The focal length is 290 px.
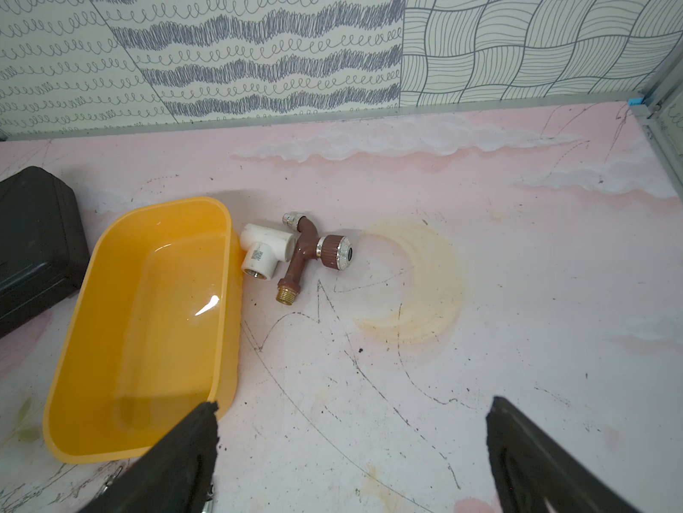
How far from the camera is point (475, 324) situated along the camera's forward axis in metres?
0.312

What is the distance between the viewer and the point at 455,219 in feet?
1.208

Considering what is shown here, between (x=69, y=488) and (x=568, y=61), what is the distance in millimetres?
786

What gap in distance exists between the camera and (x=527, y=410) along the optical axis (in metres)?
0.274

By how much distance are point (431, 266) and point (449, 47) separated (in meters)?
0.299

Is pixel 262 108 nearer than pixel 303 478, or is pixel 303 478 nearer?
pixel 303 478

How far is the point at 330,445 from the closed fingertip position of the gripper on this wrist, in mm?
225

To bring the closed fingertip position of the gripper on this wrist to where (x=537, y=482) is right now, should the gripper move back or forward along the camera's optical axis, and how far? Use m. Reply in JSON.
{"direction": "back", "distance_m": 0.025}

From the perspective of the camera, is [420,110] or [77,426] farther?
[420,110]

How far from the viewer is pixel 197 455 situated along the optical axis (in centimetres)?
8.5

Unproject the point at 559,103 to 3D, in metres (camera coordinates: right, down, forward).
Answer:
(0.348, -0.228, 0.445)

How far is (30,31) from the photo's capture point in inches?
16.54

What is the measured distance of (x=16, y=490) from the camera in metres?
0.305

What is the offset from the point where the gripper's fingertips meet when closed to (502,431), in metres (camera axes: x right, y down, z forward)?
(0.045, 0.000, -0.010)

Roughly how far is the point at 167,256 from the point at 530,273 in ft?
1.506

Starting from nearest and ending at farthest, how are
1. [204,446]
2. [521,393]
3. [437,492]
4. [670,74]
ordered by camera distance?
[204,446] < [437,492] < [521,393] < [670,74]

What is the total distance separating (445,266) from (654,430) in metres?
0.225

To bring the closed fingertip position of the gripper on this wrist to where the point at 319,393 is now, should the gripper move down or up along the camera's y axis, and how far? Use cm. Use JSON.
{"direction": "down", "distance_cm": 8.5}

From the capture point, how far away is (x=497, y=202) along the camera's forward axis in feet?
1.216

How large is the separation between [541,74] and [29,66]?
2.643 feet

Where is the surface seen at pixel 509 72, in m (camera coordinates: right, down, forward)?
(0.258, -0.262, 0.427)

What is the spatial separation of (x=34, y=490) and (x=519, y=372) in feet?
1.647

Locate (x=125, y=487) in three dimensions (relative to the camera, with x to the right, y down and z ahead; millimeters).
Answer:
(-47, 47, 64)

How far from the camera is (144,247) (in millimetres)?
384

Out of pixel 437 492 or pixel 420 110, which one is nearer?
pixel 437 492

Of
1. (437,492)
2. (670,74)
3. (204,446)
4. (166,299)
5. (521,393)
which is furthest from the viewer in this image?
(670,74)

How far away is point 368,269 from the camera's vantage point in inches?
13.98
